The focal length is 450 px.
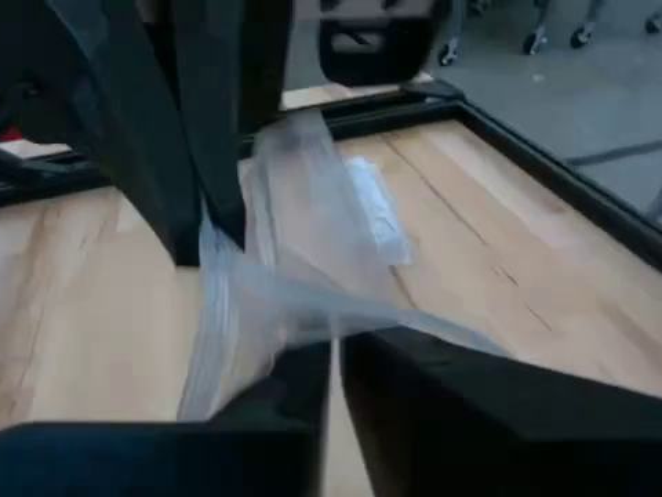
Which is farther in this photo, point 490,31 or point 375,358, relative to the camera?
point 490,31

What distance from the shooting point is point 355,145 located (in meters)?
0.527

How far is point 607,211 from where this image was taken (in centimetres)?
38.6

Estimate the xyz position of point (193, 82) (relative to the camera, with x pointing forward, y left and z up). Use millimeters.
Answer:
(74, 23, 28)

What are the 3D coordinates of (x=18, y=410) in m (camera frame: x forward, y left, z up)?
(0.266, 0.200, -0.104)

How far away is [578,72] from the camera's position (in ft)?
8.552

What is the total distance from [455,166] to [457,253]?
0.143 metres

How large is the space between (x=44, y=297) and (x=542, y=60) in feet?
10.152

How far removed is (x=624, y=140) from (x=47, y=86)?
7.643ft

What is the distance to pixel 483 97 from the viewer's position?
2422 millimetres

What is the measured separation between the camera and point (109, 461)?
0.111 feet

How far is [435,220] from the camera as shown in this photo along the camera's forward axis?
40.9cm

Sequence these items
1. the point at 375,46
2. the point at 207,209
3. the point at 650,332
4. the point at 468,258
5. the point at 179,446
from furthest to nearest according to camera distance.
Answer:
the point at 468,258 → the point at 650,332 → the point at 375,46 → the point at 207,209 → the point at 179,446

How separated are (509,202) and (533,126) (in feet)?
6.337

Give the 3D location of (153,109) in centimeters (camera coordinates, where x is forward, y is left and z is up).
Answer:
(6.9, 2.9, 2.2)

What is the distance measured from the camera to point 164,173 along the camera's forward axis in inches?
2.55

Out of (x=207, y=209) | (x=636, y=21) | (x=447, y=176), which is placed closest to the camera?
(x=207, y=209)

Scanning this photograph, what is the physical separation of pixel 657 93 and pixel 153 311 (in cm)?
277.0

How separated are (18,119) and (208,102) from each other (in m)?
0.063

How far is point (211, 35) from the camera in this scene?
0.263 ft

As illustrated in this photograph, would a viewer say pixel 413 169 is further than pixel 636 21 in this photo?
No

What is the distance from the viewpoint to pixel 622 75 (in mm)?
2535
